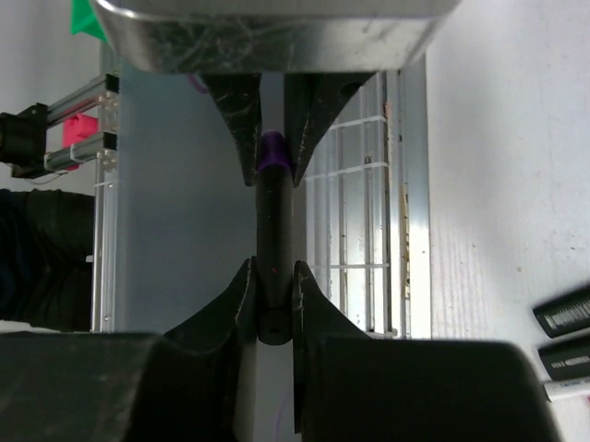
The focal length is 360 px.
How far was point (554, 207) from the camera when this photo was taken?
274 mm

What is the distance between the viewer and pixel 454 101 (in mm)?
322

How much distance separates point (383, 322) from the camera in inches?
13.89

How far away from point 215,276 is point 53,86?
6.604 ft

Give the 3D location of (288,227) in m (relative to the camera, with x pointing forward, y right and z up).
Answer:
(0.139, -0.002, -0.003)

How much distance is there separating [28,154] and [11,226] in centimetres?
28.1

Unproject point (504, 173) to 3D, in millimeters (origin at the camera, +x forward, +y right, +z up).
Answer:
(295, 172, 39)

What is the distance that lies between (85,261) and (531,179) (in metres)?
1.110

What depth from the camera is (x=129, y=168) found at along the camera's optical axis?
25.30 inches

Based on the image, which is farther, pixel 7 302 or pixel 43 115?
pixel 7 302

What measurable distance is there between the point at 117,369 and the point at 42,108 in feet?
3.232

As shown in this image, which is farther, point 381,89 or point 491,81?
point 381,89

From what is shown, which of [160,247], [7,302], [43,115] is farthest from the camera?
[7,302]

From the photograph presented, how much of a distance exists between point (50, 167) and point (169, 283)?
0.465 m

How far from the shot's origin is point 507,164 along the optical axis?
11.58 inches

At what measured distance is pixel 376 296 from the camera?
358mm

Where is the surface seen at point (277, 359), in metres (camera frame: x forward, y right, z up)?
(0.425, -0.021, -0.164)

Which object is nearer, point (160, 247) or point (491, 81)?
point (491, 81)

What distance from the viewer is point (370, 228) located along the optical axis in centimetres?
36.7

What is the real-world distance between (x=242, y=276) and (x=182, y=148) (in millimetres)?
479

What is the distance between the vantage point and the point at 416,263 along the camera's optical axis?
1.105 feet

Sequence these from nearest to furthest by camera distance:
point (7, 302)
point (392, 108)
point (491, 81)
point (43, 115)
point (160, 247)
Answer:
1. point (491, 81)
2. point (392, 108)
3. point (160, 247)
4. point (43, 115)
5. point (7, 302)

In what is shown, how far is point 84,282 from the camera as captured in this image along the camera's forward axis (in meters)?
1.028
